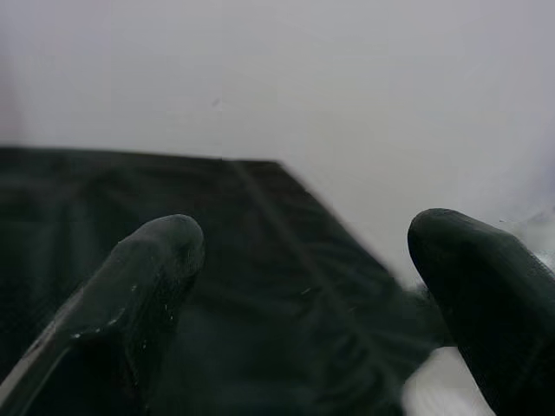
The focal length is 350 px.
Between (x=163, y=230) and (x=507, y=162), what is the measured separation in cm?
98.0

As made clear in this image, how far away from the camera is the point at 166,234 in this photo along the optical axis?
3.13 inches

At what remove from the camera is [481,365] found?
7.0 centimetres

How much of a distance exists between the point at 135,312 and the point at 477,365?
0.067 metres

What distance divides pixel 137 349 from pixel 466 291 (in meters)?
0.066

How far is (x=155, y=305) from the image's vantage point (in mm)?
67

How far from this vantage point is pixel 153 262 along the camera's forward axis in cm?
6.8

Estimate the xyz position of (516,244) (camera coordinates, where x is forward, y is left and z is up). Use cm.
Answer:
(6.9, -4.6, -0.8)

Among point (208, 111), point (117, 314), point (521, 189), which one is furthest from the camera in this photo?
point (521, 189)

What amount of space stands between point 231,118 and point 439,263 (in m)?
0.472

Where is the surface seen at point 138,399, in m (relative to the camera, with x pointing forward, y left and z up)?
(0.063, 0.026, -0.035)

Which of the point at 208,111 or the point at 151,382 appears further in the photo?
the point at 208,111

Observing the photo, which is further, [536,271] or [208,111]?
[208,111]

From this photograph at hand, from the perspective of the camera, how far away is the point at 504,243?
0.069 meters

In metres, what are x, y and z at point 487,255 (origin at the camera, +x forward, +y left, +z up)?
(0.068, -0.040, -0.009)

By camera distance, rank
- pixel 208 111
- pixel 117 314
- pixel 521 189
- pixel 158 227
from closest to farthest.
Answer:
1. pixel 117 314
2. pixel 158 227
3. pixel 208 111
4. pixel 521 189

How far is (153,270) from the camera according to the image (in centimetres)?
6.7

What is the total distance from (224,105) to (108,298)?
48.0 centimetres

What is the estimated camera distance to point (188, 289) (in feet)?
0.290

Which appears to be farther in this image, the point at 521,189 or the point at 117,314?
the point at 521,189

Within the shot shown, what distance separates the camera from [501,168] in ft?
2.830

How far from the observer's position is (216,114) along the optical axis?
0.512 metres
